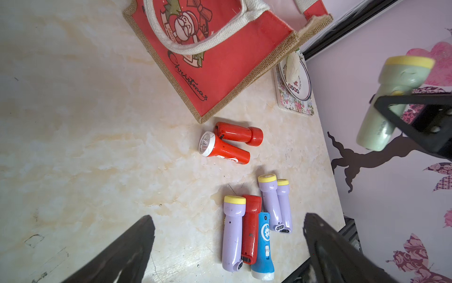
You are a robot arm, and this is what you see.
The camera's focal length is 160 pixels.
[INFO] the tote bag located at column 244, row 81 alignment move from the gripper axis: 2.4 centimetres right / 5.1 centimetres up
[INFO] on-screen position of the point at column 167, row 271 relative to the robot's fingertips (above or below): below
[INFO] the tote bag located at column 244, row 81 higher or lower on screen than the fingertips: higher
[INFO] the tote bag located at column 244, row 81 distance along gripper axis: 17.6 centimetres
